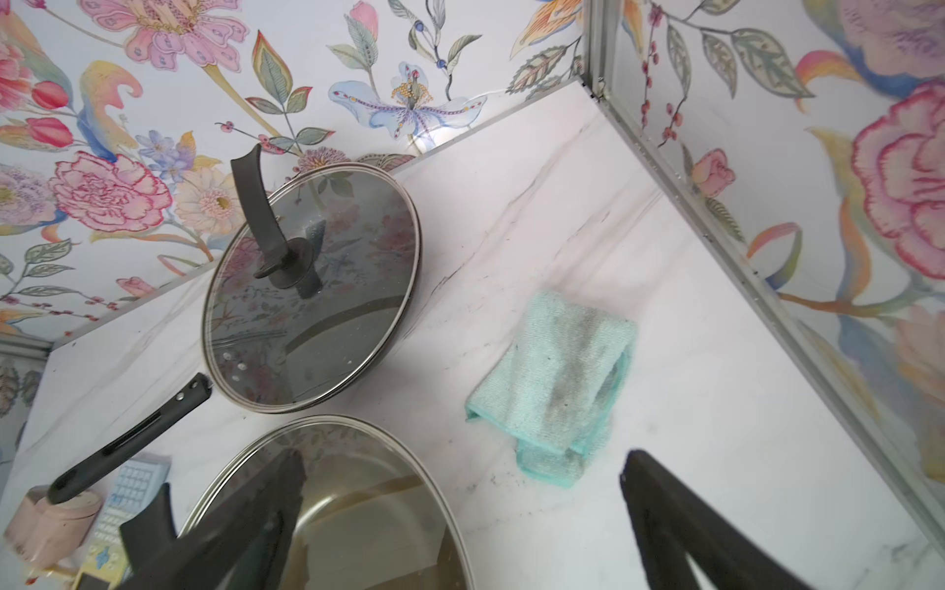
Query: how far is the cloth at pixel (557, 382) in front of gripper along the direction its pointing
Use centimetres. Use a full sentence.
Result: The axial distance from the jaws to the cloth at pixel (557, 382) is 18.2 cm.
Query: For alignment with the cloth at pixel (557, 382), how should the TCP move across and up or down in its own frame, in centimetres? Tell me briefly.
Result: Go 9.0 cm right and 13.3 cm down.
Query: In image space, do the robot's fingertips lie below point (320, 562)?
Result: No.
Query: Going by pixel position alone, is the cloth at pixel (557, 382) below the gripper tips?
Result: No.
